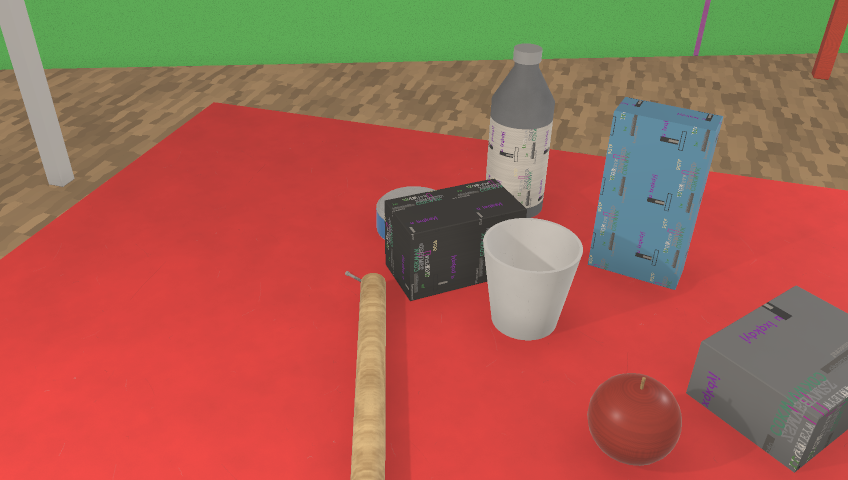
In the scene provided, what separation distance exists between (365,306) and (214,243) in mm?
223

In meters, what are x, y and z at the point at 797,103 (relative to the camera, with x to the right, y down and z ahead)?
(1.726, -0.631, 3.368)

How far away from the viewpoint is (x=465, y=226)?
697 mm

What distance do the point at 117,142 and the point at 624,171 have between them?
265.4cm

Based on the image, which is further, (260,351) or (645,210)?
(645,210)

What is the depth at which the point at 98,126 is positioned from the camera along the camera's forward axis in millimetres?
3042

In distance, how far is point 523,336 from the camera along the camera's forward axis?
0.671 metres

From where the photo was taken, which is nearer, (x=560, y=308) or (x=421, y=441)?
(x=421, y=441)

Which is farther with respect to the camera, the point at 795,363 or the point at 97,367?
the point at 97,367

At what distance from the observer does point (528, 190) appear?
83.0cm

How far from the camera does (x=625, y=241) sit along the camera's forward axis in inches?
29.15

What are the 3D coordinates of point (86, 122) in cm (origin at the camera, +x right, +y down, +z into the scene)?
(-142.3, -49.5, 307.3)

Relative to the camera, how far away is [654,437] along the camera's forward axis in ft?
1.708

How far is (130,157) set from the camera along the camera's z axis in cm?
281.5

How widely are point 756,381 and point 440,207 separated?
319 millimetres

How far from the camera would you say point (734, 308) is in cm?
71.9

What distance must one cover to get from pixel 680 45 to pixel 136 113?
2731mm
